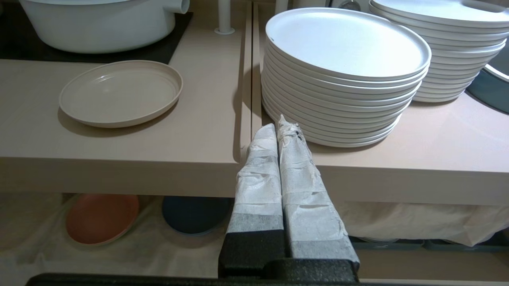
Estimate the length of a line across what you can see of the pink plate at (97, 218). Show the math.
Real size ≈ 20.0 cm
Edges: (65, 218), (135, 220)
Size in pixels = √((135 - 65)² + (220 - 218)²) = 70 px
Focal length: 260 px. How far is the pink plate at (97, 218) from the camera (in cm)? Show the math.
Distance = focal length × real size / size in pixels = 260 × 20.0 / 70 = 74.3 cm
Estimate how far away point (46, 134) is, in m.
0.372
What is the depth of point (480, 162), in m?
0.377
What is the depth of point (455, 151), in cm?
39.1
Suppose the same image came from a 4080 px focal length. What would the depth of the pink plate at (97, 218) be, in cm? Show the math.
Distance = focal length × real size / size in pixels = 4080 × 20.0 / 70 = 1165.7 cm
